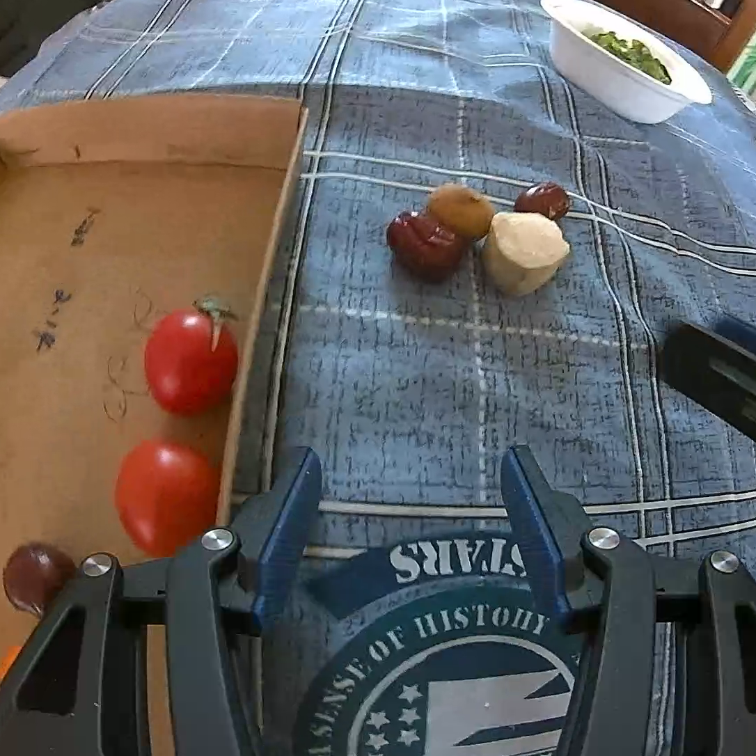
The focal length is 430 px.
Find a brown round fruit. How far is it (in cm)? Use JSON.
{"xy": [461, 207], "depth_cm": 16.3}
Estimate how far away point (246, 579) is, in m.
0.069
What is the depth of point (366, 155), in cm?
19.4
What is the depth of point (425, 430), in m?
0.144
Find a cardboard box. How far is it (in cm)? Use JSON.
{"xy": [153, 133], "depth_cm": 15.7}
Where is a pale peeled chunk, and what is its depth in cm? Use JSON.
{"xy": [525, 251], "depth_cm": 15.6}
